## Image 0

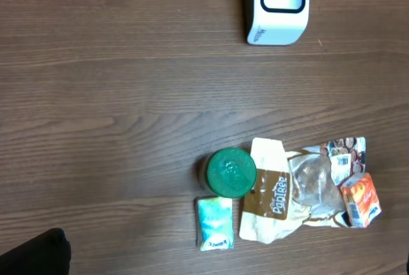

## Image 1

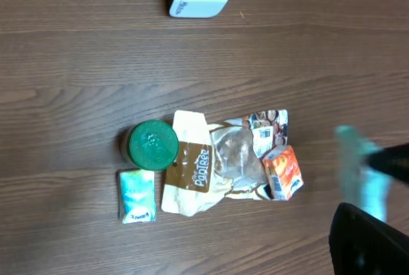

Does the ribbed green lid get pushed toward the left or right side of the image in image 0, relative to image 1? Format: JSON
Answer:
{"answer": "right"}
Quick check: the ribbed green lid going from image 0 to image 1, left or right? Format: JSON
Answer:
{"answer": "left"}
